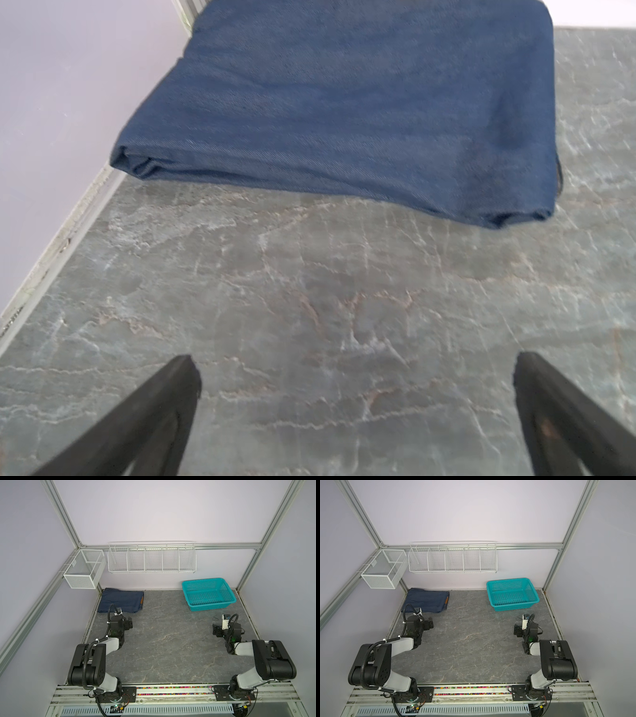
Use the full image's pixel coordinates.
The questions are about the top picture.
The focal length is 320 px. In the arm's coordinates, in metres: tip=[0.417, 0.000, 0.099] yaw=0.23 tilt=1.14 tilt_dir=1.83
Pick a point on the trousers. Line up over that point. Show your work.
Trousers: pixel (357, 101)
Going straight down, the gripper lands at: (358, 413)
Error right in the picture ≈ 0.006 m
Error up in the picture ≈ 0.198 m
Picture right, in the arm's axes = (cos(yaw), sin(yaw)) = (cos(0.23), sin(0.23)) = (0.974, 0.228)
Picture up, in the arm's axes = (-sin(yaw), cos(yaw)) = (-0.228, 0.974)
Move = error right × picture right + error up × picture up = 0.006 × (0.974, 0.228) + 0.198 × (-0.228, 0.974) = (-0.039, 0.194) m
Goal = tip + move = (0.417, 0.000) + (-0.039, 0.194) = (0.378, 0.194) m
Length of the move = √((-0.039)² + 0.194²) = 0.198 m
Lined up before moving (within 0.02 m)? 0.198 ≥ 0.02, so no
